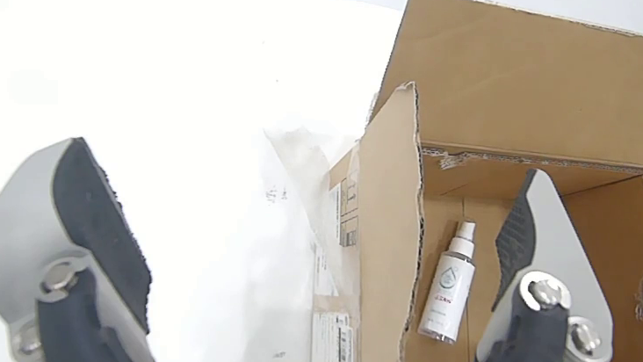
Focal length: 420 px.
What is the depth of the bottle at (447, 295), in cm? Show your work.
True size ≈ 13.7 cm
Edge pixels: (435, 338), (469, 222)
Size in pixels = √((469 − 435)² + (338 − 222)²) = 121 px
Distance = focal length × true size ÷ size in pixels = 420 × 13.7 ÷ 121 = 47.6 cm
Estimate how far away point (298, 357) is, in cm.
43.4
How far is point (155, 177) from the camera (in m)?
0.451
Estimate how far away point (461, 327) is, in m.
0.476
